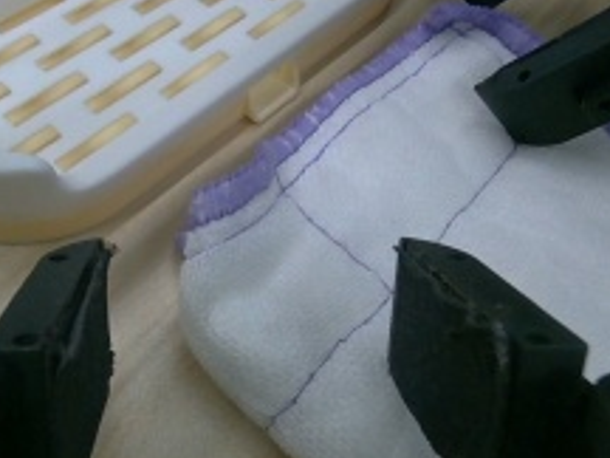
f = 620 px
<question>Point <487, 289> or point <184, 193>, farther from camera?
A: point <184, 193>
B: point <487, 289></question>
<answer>A</answer>
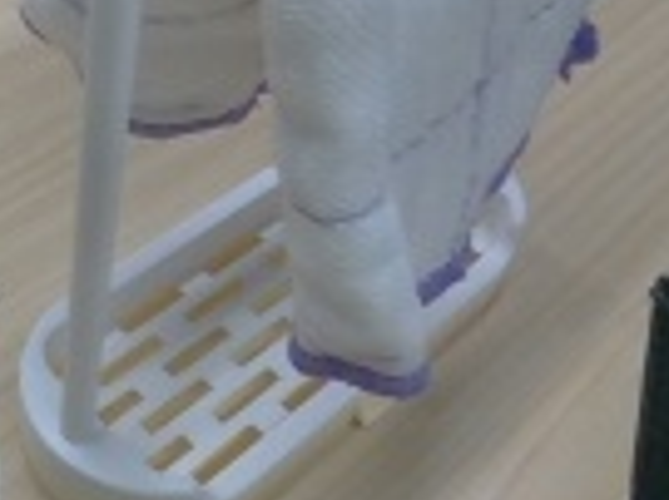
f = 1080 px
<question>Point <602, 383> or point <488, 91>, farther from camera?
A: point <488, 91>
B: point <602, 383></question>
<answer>B</answer>
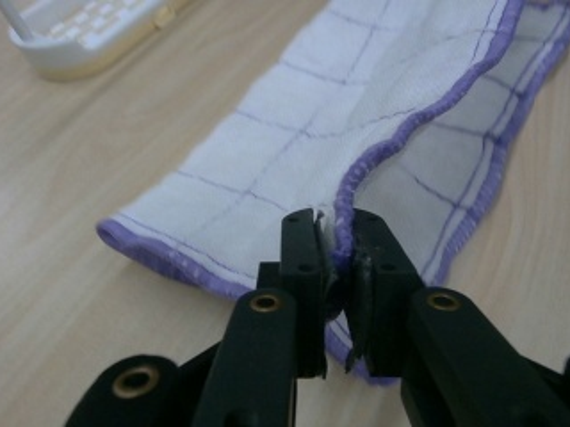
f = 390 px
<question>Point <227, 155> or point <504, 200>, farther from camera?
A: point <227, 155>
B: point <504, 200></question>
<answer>A</answer>
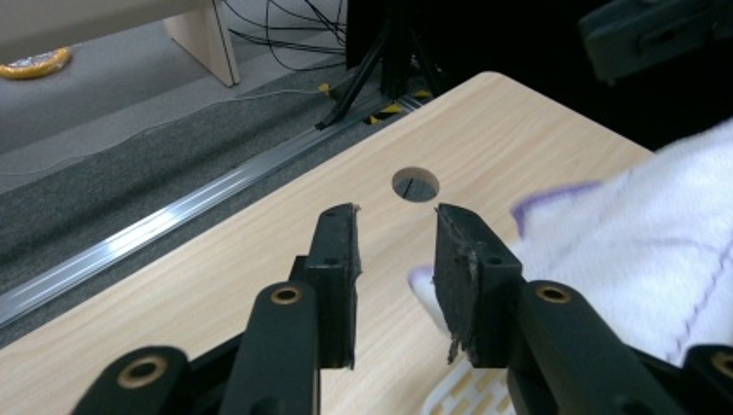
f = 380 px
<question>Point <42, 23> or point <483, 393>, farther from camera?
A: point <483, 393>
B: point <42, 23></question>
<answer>B</answer>
